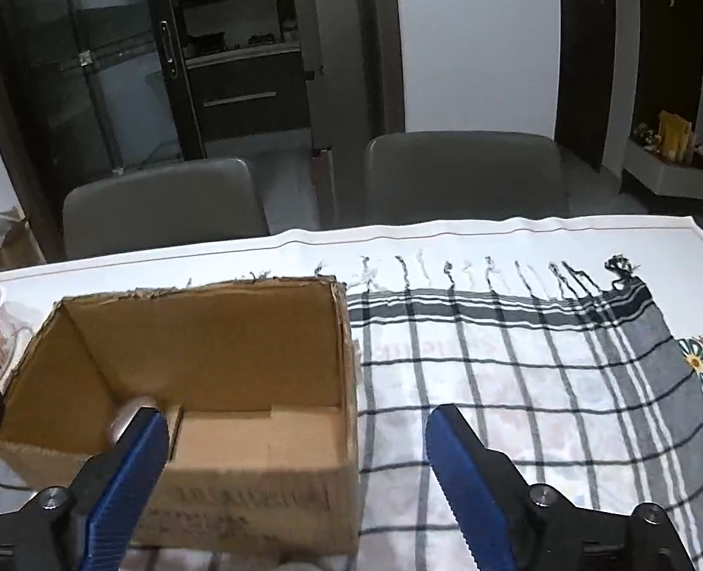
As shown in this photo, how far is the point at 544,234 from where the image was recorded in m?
0.593

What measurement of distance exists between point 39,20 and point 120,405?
61.28 inches

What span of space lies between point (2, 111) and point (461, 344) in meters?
1.734

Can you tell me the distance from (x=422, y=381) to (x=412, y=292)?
0.442 ft

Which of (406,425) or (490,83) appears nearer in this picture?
(406,425)

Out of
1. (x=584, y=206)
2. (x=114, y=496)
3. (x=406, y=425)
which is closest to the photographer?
(x=114, y=496)

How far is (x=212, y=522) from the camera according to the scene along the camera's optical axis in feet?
0.674

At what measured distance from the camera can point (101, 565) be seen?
61 mm

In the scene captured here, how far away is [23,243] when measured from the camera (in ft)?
4.415

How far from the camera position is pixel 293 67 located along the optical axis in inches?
113.12

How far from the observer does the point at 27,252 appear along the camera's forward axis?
1.373m

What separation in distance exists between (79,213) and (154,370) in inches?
17.43

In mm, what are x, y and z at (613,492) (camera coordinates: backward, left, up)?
(-277, -235, -172)

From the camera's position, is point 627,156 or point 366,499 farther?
point 627,156

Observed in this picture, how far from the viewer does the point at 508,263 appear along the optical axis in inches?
21.13

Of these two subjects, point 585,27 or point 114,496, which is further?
point 585,27

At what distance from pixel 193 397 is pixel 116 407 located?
0.082 meters

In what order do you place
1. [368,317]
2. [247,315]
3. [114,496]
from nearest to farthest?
1. [114,496]
2. [247,315]
3. [368,317]

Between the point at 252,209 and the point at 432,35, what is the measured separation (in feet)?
3.150

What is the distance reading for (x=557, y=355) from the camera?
0.406 m

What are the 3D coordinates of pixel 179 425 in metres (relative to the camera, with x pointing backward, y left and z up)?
(-0.347, 0.156, -0.130)

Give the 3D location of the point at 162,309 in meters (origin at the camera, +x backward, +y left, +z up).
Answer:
(-0.283, 0.137, -0.017)

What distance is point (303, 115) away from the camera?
3097 mm
